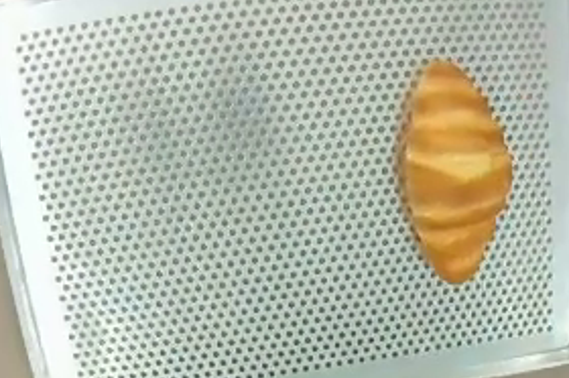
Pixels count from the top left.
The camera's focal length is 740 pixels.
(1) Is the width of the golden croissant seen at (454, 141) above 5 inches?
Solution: No.
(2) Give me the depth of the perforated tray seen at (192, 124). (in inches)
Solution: 17.8 inches.
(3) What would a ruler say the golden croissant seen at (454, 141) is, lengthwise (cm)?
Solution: 14.2 centimetres.
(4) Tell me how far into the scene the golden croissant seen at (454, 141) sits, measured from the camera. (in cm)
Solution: 44.2 centimetres.
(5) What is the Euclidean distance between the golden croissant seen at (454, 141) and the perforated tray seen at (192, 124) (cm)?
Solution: 16.5 centimetres.
